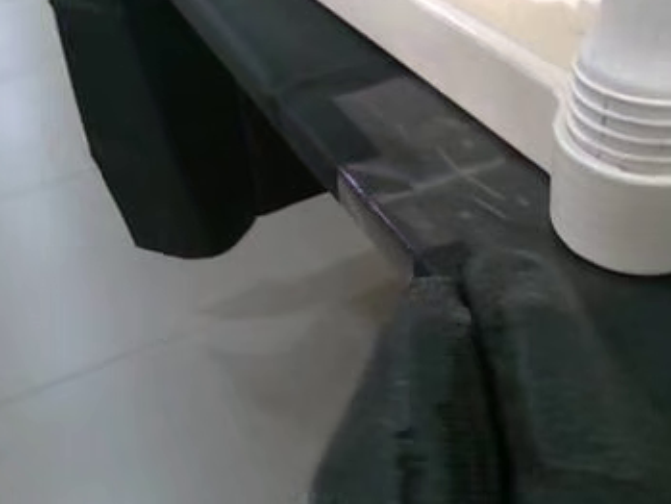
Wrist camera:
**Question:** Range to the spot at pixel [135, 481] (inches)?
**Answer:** roughly 37.0 in

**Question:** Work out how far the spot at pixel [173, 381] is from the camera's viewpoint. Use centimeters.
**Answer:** roughly 103.7 cm

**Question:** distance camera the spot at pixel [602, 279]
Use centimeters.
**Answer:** roughly 22.4 cm

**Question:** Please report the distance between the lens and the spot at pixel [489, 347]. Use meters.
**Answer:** roughly 0.076 m

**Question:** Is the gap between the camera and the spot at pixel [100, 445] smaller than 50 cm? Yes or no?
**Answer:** no

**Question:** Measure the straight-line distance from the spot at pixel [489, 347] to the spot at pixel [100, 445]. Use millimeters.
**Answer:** roughly 974 mm

